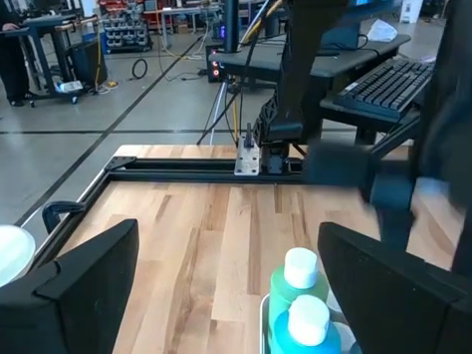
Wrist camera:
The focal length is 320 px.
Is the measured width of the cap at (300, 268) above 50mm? no
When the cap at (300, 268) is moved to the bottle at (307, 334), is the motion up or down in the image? down
